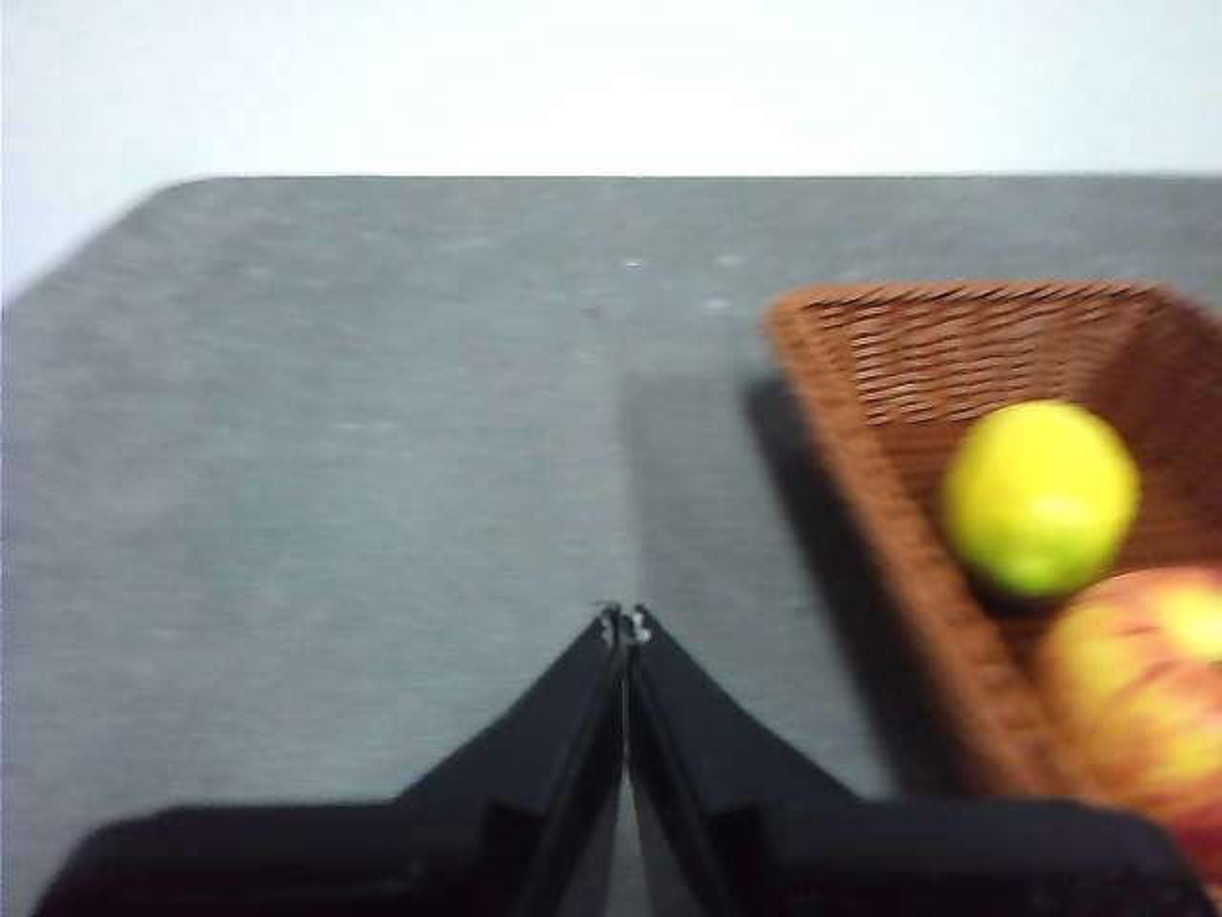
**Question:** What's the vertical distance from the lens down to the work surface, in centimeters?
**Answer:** The camera is at 21.0 cm.

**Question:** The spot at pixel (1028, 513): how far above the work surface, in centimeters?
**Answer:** Its height is 5.2 cm.

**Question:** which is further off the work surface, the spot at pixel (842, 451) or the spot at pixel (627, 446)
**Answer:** It's the spot at pixel (842, 451).

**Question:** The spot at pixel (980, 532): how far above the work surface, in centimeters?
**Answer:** Its height is 4.0 cm.

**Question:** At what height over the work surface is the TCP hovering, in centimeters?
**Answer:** I'd estimate 11.4 cm.

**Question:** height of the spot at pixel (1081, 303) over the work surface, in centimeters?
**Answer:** Its height is 5.5 cm.

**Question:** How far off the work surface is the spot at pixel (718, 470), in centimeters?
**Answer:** It's 0.0 cm up.

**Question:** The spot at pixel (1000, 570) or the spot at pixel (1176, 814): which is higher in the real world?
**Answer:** It's the spot at pixel (1176, 814).

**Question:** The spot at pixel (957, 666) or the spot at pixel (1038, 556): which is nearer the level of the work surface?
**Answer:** It's the spot at pixel (1038, 556).

